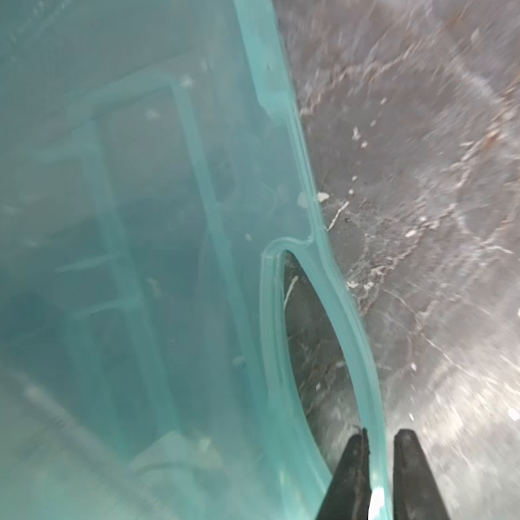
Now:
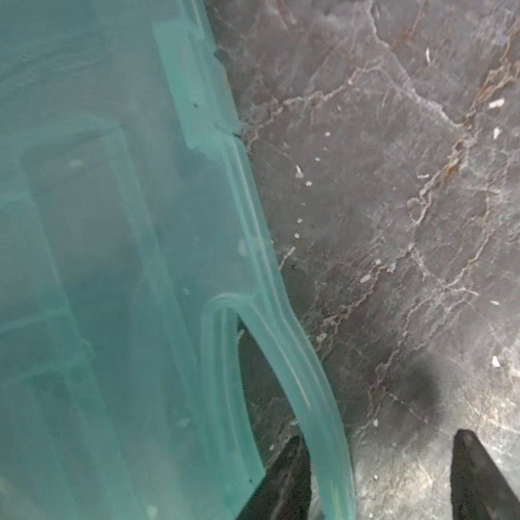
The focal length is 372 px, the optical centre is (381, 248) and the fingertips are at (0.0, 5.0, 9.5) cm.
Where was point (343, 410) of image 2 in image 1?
[384, 354]
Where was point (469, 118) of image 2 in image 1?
[508, 94]
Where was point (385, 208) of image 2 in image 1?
[431, 170]
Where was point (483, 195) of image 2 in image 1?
[517, 164]
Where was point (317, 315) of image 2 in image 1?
[365, 265]
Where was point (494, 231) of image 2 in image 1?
out of view
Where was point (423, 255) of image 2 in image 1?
[463, 215]
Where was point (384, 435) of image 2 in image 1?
[421, 378]
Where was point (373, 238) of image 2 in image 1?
[419, 197]
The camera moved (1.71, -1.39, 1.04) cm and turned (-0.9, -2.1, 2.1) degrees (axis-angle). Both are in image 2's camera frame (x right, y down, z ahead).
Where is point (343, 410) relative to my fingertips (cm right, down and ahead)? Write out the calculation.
Same point in image 1: (384, 354)
Lens distortion: small
Corrected for the turn = (384, 354) rotated by (0.9, 2.1, -2.1) degrees = (401, 347)
Shift in y = 347 - 410 = -63 px
Pixels from centre = 347 - 248 = 99 px
Depth = (focal length * move down - pixels from centre * move ahead) / shift = (372 * (-1.39) - 99 * 1.04) / (-63) = (-517.08 - 102.96) / (-63) = -620.04 / (-63) = 9.8 cm
Right of the camera ≈ -1.0 cm
Down from the camera ≈ 4.0 cm
Offset = (right, down, depth) - fingertips = (-1.0, 4.0, 9.8) - (0.0, 5.0, 9.5) = (-1.0, -1.0, 0.3) cm
Between the fingers? maybe
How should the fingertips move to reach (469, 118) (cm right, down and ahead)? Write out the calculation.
Same point in image 1: (508, 94)
Lens distortion: small
Corrected for the turn = (508, 94) rotated by (0.9, 2.1, -2.1) degrees = (518, 80)
Shift in x = 518 - 469 = 49 px
Pixels from centre = 518 - 381 = 137 px
Depth = (focal length * move right - pixels from centre * move ahead) / shift = (372 * 1.71 - 137 * 1.04) / 49 = (636.12 - 142.48) / 49 = 493.64 / 49 = 10.1 cm
Right of the camera ≈ 2.4 cm
Down from the camera ≈ -3.3 cm
Offset = (right, down, depth) - fingertips = (2.4, -3.3, 10.1) - (0.0, 5.0, 9.5) = (2.4, -8.3, 0.6) cm
Between the fingers? no
